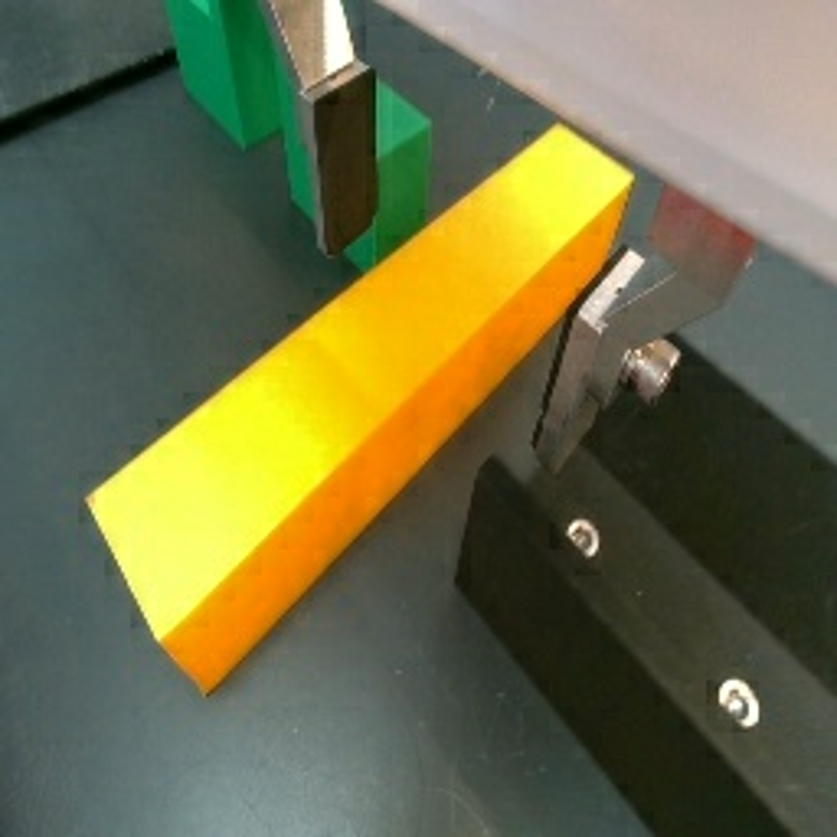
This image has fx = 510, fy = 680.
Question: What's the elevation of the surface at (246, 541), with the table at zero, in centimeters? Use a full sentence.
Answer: The surface at (246, 541) is 3.7cm above the table.

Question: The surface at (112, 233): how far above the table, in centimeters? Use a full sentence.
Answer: Measured up from the table, the surface at (112, 233) is at 0.0cm.

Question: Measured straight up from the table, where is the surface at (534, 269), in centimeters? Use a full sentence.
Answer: Measured up from the table, the surface at (534, 269) is at 3.7cm.

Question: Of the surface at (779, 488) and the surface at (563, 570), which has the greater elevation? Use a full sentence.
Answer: The one that's higher is the surface at (563, 570).

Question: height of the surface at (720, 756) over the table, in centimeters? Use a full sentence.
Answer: The surface at (720, 756) is 4.8cm above the table.

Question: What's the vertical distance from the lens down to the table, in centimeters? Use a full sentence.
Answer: The lens's height over the table is 15.1cm.

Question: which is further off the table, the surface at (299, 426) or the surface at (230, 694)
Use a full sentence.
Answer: Of the surface at (299, 426) and the surface at (230, 694), the surface at (299, 426) is higher.

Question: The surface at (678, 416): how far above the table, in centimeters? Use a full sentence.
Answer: Relative to the table, the height of the surface at (678, 416) is 2.6cm.

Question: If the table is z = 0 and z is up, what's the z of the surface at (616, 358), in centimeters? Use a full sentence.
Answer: Measured up from the table, the surface at (616, 358) is at 7.0cm.

